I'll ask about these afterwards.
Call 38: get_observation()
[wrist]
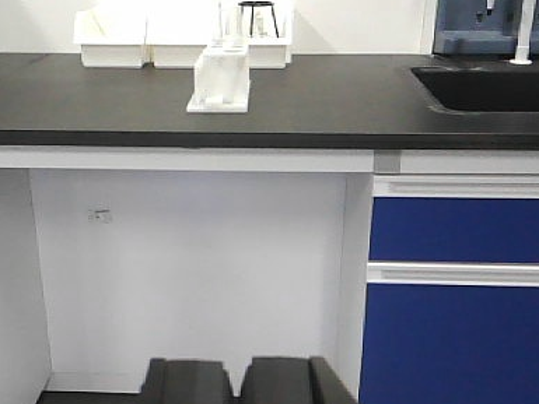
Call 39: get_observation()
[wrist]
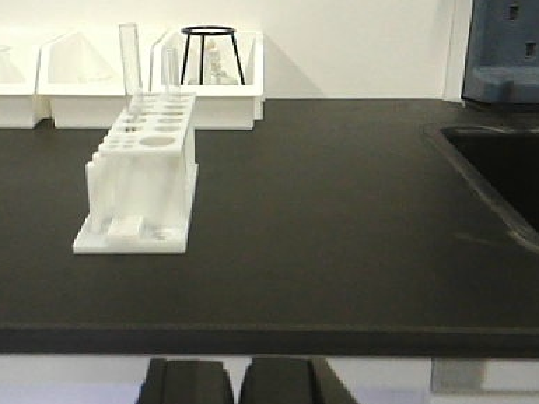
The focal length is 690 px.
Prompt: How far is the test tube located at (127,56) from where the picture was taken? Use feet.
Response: 2.2 ft

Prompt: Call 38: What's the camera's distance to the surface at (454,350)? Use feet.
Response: 3.7 ft

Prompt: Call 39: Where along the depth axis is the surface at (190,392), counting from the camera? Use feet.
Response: 0.3 ft

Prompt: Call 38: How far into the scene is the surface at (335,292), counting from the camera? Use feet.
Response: 4.9 ft

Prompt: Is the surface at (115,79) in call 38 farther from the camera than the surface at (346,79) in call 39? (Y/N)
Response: Y

